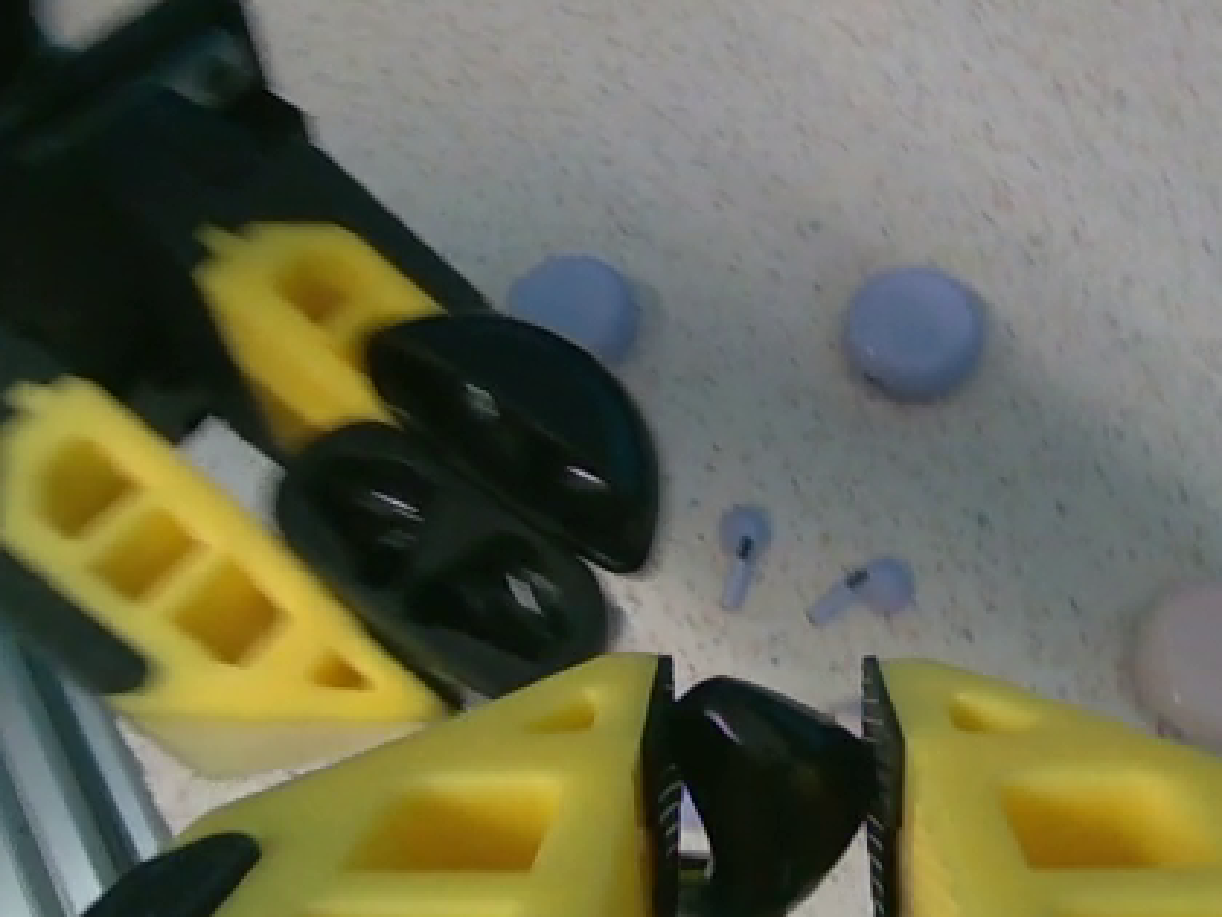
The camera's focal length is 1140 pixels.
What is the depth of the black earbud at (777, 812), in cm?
9.0
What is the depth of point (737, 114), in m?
0.491
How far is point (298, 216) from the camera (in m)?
0.159
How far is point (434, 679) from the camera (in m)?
0.142
